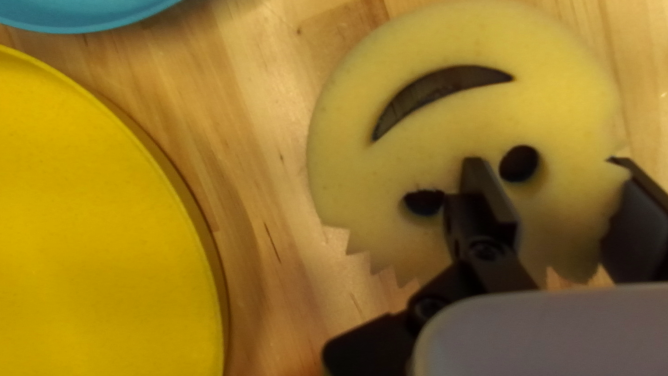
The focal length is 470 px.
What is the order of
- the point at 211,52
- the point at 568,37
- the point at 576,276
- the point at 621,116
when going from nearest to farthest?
the point at 576,276 < the point at 568,37 < the point at 621,116 < the point at 211,52

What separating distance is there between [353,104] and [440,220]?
4.9cm

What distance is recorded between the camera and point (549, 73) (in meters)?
0.133

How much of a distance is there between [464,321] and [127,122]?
0.606 feet

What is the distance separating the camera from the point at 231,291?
22.9cm

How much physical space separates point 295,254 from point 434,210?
8.2 centimetres

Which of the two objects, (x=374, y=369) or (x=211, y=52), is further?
(x=211, y=52)

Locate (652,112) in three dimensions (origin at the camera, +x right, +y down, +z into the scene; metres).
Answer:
(0.112, -0.026, 0.158)

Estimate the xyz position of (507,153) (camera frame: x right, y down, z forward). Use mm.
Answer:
(55, -11, 145)

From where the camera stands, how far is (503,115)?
0.138 m

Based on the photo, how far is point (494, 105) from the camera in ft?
0.450

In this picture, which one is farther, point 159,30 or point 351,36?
point 159,30

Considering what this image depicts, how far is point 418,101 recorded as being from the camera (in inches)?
5.64

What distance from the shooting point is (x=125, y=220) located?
0.235 m

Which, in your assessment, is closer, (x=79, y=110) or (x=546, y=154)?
(x=546, y=154)

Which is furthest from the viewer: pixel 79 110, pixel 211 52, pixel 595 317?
pixel 79 110

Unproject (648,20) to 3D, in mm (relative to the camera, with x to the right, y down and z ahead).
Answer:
(106, -57, 152)

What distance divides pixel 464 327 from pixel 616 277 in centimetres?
6.2

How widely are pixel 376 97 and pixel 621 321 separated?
0.308 ft

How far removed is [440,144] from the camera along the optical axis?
0.473 feet

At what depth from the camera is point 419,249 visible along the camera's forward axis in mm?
160

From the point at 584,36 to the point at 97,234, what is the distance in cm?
23.7

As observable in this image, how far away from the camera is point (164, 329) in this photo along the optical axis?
24.5 cm
